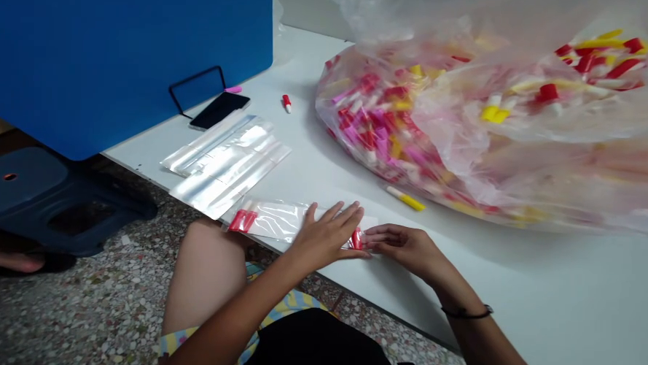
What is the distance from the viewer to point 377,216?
420 mm

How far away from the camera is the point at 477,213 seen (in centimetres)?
40.5

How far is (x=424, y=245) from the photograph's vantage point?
0.323m

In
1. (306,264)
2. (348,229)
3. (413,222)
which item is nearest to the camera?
(306,264)

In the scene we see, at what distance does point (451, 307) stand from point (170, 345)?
0.353m

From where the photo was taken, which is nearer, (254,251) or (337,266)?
(337,266)

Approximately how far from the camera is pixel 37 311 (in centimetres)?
65.2

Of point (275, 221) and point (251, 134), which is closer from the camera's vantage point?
point (275, 221)

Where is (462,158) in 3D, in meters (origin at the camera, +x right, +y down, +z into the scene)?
(0.204, -0.047, 0.395)

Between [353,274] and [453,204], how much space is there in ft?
0.723

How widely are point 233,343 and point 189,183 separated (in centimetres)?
28.6

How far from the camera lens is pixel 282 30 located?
2.165 feet

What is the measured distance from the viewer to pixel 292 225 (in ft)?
1.230

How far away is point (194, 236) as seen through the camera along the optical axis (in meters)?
0.356

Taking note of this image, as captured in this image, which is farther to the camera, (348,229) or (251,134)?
(251,134)

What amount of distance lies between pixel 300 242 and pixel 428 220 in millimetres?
235

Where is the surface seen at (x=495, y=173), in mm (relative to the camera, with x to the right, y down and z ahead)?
(242, -17, 386)

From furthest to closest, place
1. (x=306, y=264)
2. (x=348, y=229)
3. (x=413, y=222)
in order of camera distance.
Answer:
(x=413, y=222) → (x=348, y=229) → (x=306, y=264)

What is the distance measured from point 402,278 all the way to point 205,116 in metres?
0.574

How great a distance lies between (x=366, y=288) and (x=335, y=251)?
88 millimetres

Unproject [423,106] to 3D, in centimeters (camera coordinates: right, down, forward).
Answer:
(14.0, -14.8, 37.1)

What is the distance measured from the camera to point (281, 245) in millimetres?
348

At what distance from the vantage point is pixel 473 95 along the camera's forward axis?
419 mm
